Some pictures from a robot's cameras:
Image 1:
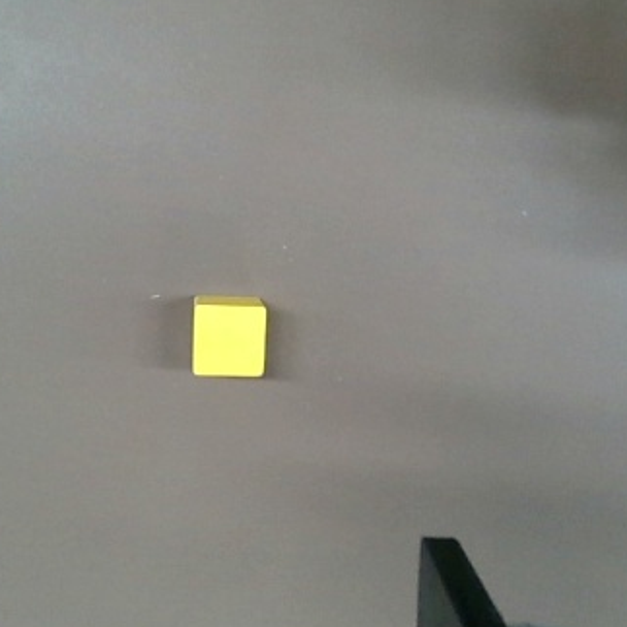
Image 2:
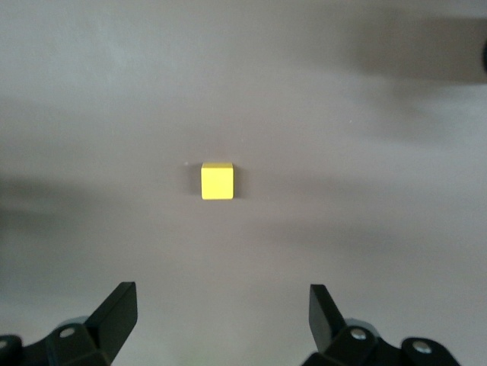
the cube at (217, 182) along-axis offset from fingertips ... 303 millimeters
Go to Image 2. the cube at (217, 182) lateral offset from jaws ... 30 millimeters to the left
